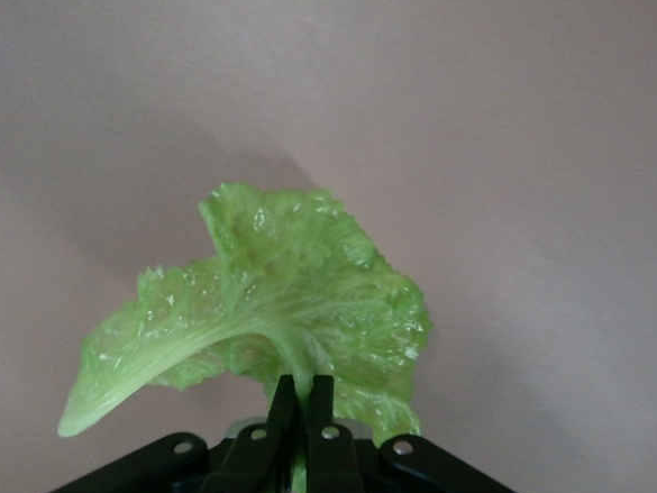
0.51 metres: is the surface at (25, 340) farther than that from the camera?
no
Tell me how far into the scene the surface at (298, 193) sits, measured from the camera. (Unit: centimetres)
About 17.7 centimetres from the camera.
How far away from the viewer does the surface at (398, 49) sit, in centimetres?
Approximately 21.5 centimetres.
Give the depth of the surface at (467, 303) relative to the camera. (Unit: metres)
0.236 metres, roughly.
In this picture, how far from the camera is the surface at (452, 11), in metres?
Depth: 0.211 metres.
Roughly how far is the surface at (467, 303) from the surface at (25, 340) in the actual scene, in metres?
Best guess: 0.254 metres.
